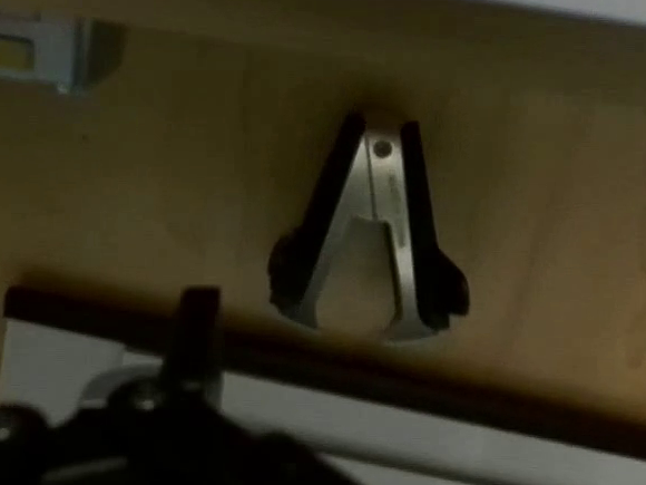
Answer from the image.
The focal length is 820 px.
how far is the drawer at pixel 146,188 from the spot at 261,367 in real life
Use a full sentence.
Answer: The distance separating the spot at 261,367 and the drawer at pixel 146,188 is roughly 5.7 cm.
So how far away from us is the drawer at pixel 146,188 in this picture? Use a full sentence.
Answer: The distance from the camera to the drawer at pixel 146,188 is 21.1 cm.
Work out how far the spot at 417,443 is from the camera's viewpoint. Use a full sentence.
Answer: The camera sees the spot at 417,443 at a depth of 22.9 cm.
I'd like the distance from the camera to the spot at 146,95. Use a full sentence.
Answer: Looking through the camera, the spot at 146,95 is about 20.3 cm away.
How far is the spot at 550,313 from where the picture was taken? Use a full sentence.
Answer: The distance from the camera to the spot at 550,313 is 23.0 cm.
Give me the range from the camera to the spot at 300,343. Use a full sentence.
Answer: In this image, the depth of the spot at 300,343 is roughly 23.0 cm.
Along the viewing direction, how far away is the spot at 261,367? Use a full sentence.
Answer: The distance between the camera and the spot at 261,367 comes out to 22.2 cm.
